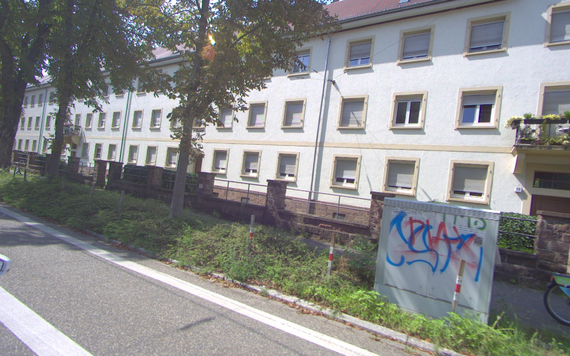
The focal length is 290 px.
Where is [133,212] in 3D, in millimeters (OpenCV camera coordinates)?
(-3798, 638, 7280)

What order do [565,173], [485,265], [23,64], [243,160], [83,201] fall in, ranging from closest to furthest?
[485,265], [83,201], [565,173], [23,64], [243,160]

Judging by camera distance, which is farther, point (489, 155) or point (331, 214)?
point (331, 214)

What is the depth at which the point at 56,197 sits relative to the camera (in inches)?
336

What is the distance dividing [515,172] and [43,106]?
160 feet

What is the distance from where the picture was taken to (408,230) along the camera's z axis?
4.14 meters

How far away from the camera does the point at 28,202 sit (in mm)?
8694

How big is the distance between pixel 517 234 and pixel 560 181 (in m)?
8.75

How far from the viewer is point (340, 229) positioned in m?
8.63

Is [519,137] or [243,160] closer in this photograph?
[519,137]

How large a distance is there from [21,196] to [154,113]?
17016 mm

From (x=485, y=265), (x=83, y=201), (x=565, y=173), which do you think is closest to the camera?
(x=485, y=265)

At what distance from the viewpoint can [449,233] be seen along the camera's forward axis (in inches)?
152

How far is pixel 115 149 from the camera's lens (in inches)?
1087

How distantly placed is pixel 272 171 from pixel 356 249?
1004 centimetres

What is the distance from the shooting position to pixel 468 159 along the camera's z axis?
40.0ft

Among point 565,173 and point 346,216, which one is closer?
point 565,173

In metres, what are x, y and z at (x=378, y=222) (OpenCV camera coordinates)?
(2.53, 0.98, 8.09)

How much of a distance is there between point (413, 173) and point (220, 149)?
12454 millimetres

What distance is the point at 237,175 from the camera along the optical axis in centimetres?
1901

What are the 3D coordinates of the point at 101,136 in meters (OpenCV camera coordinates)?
(-18.27, -4.67, 29.02)

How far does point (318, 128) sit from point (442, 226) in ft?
41.0

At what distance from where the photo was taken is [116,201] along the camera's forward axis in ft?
25.9
